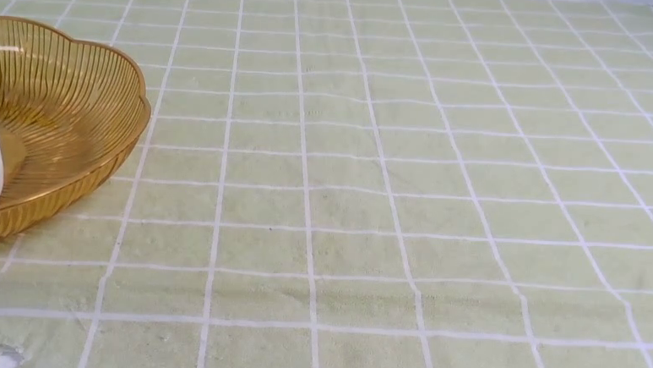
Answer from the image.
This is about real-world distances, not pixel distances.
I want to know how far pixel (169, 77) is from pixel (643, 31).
approx. 16.6 in
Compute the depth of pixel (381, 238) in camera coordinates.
approx. 15.8 in
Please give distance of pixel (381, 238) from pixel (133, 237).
approx. 5.0 in
